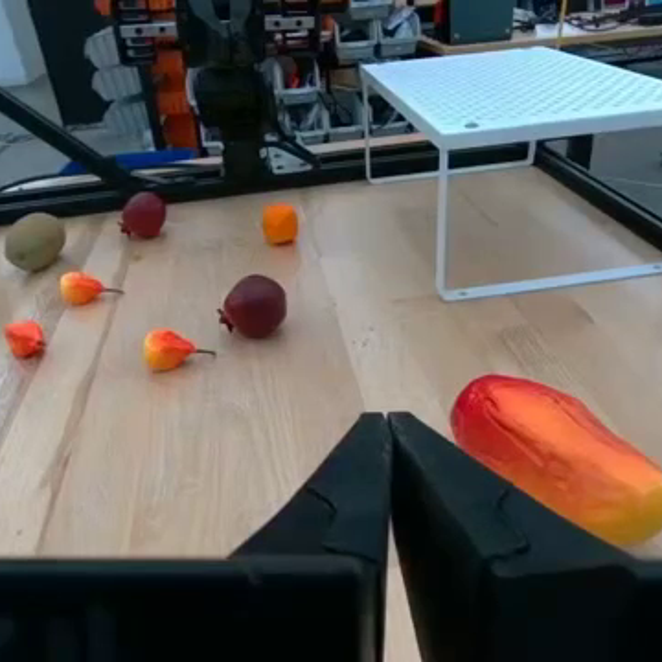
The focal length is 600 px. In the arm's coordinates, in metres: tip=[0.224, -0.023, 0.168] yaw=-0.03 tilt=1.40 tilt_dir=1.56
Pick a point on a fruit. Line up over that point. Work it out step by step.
Fruit: pixel (528, 429)
Going straight down, the gripper lands: below the image
Gap right in the image ≈ 0.075 m
Gap up in the image ≈ 0.137 m
Image right, in the arm's axes = (cos(yaw), sin(yaw)) = (cos(-0.03), sin(-0.03)) = (1.000, -0.030)
Image up, in the arm's axes = (-sin(yaw), cos(yaw)) = (0.030, 1.000)
Move = gap right × image right + gap up × image up = 0.075 × (1.000, -0.030) + 0.137 × (0.030, 1.000) = (0.079, 0.135) m
Goal = tip + move = (0.224, -0.023) + (0.079, 0.135) = (0.303, 0.112) m
Length of the move = √(0.079² + 0.135²) = 0.156 m
Already lined up (within 0.02 m)? 0.156 ≥ 0.02, so no
